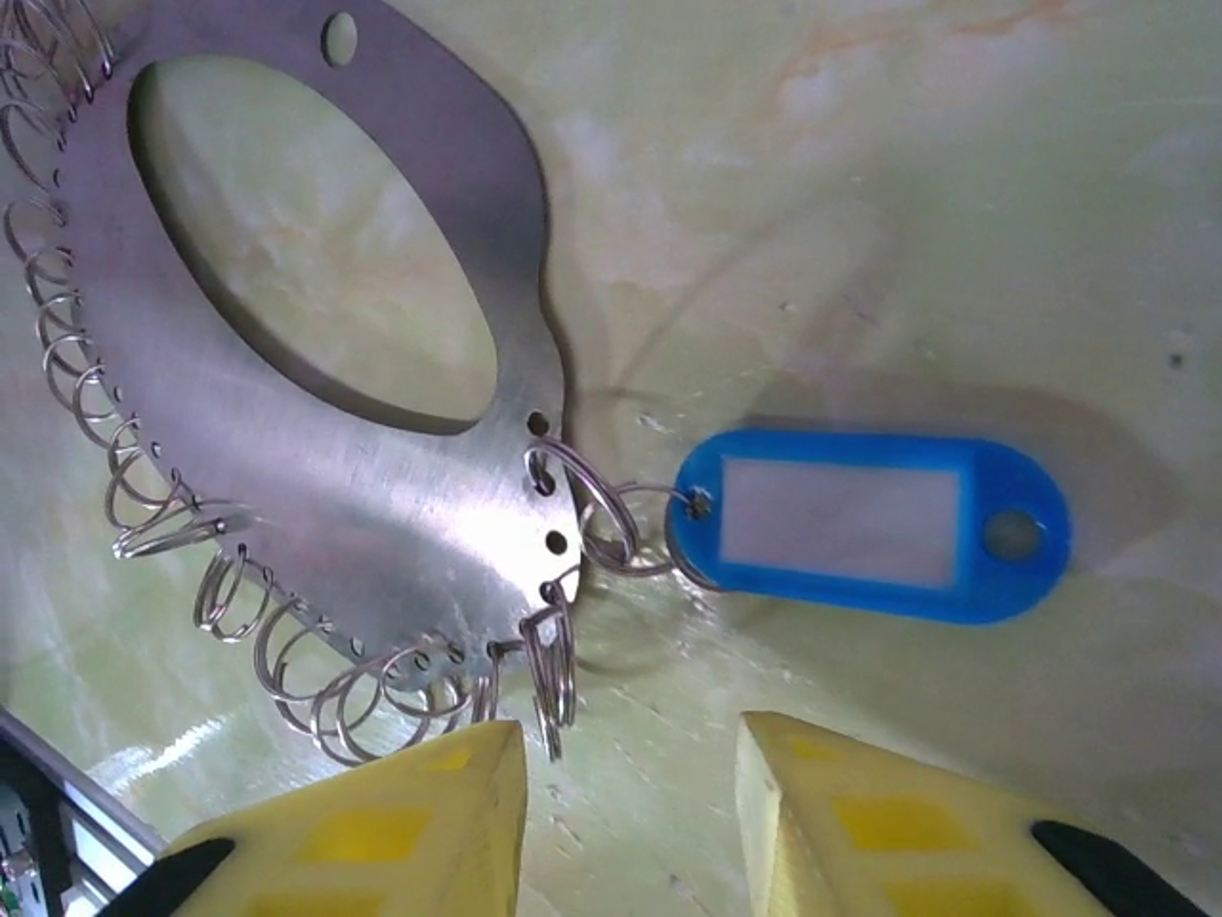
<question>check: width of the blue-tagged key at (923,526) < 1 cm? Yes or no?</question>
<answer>No.</answer>
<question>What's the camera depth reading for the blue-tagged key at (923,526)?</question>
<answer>Approximately 9.0 cm.</answer>
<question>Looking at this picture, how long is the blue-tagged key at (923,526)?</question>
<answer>Approximately 4.9 cm.</answer>
